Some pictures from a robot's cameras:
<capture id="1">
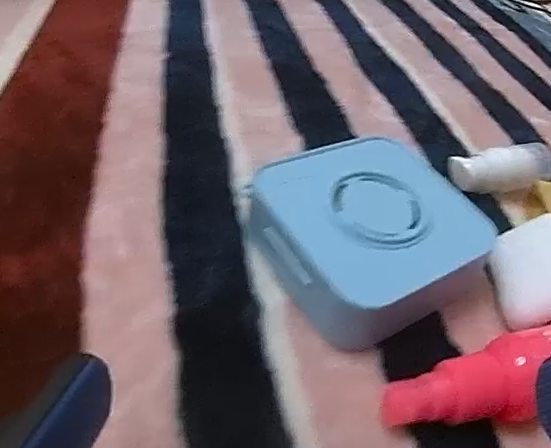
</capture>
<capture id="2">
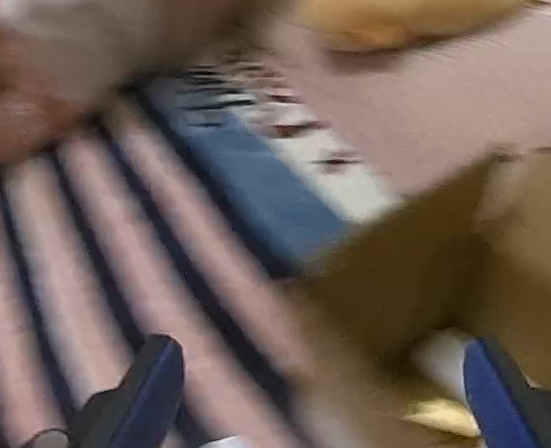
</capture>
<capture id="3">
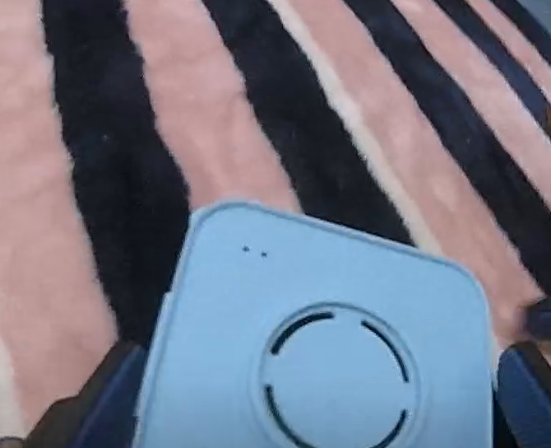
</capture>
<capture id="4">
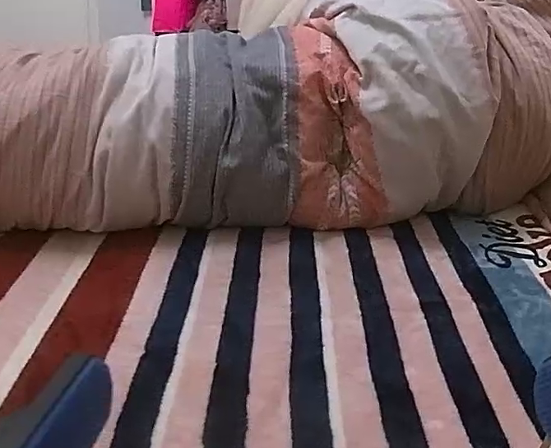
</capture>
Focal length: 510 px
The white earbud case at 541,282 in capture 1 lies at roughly 18 cm from the camera.
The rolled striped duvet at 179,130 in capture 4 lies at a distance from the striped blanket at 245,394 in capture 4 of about 32 cm.
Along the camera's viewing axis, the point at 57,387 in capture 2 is 35 cm out.
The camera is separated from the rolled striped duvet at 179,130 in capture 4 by 59 cm.
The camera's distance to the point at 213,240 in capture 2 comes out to 45 cm.
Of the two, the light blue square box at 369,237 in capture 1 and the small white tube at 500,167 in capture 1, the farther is the small white tube.
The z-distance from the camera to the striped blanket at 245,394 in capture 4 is 41 cm.
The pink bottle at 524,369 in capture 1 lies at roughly 15 cm from the camera.
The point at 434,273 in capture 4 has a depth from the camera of 59 cm.
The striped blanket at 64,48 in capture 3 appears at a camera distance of 17 cm.
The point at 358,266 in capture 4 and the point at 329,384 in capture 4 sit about 21 cm from each other.
